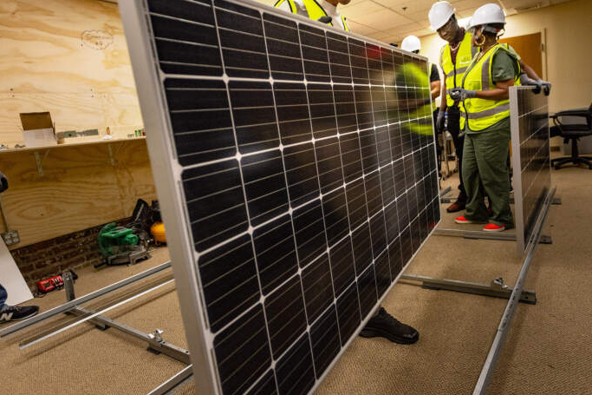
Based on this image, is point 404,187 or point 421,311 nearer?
point 404,187

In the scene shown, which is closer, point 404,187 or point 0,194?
point 404,187

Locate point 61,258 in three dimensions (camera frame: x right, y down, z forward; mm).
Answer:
(-2095, 536, 3407)

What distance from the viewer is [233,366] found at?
0.70 metres

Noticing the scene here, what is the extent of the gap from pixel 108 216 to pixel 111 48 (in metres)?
1.79

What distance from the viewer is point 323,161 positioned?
0.97m

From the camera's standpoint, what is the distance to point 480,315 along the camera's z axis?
5.75 ft

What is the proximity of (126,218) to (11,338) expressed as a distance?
1762 mm

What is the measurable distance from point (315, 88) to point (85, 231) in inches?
132

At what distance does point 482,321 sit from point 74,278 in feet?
8.08

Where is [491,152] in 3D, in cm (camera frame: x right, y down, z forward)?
(138, -32, 243)

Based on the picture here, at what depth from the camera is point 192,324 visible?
633 mm

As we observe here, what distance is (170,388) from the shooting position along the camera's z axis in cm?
153

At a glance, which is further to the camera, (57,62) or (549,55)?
(549,55)

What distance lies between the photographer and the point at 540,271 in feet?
6.84

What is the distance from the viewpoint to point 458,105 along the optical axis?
3194mm

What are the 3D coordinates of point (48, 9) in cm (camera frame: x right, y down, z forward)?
(-231, -178, 343)

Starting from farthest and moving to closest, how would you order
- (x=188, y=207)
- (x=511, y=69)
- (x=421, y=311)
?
(x=511, y=69) > (x=421, y=311) > (x=188, y=207)

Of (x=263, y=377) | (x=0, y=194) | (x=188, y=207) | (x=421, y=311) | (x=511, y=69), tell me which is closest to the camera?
(x=188, y=207)

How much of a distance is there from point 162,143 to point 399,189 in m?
1.10

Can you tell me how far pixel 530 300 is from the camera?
1790 mm

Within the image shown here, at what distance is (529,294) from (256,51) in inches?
72.0

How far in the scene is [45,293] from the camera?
2.91 meters
